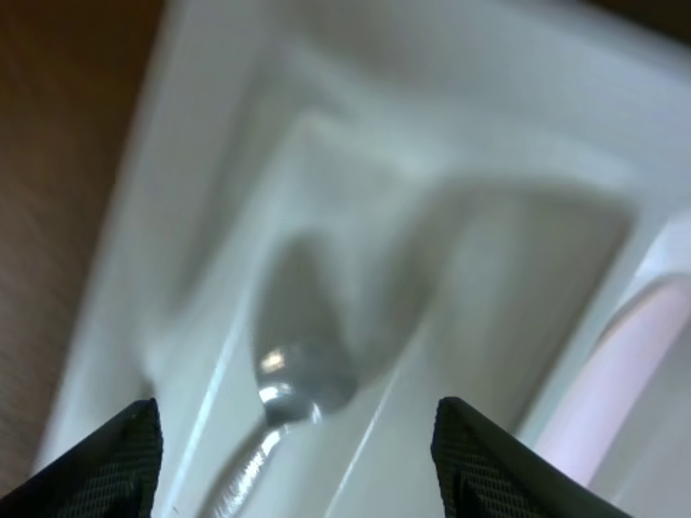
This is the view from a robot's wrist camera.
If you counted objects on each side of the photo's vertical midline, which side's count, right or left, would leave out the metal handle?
right

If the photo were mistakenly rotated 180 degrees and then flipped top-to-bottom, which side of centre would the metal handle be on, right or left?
right

